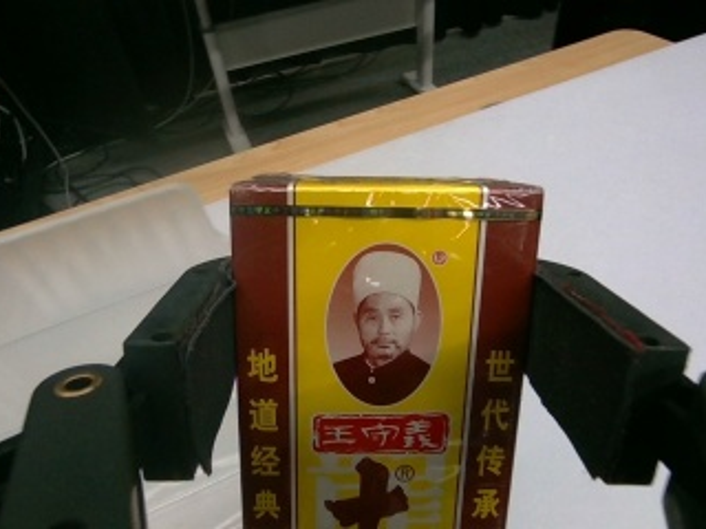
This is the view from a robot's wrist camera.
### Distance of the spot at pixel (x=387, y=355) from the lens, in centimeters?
9

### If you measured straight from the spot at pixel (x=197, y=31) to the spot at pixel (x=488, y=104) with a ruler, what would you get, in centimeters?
130

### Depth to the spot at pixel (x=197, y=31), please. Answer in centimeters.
146

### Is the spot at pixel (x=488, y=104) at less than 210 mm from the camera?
nope

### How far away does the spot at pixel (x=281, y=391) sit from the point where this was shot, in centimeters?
9

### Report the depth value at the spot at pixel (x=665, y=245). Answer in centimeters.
31

